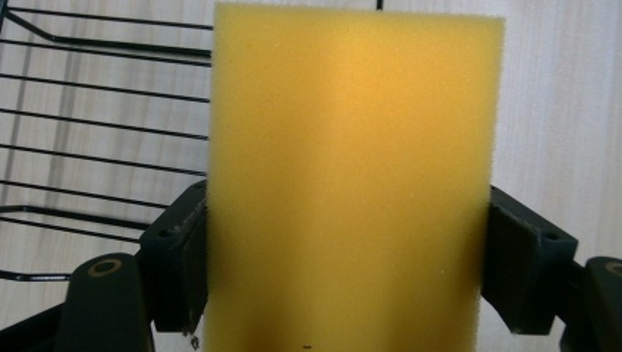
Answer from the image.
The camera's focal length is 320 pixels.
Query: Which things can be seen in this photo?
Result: A sponge, a black wire rack or basket, and the dark fingers of a gripper are in view.
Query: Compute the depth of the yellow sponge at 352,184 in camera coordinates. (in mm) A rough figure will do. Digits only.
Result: 71
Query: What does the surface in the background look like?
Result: It is a pale surface with a light wood-grain look.
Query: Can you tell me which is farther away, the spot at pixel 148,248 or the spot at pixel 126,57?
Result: spot at pixel 126,57
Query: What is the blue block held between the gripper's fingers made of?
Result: The block is yellow, not blue; it looks like sponge.
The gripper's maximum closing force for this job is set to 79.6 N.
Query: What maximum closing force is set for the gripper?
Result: The maximum closing force is set to 79.6 N.
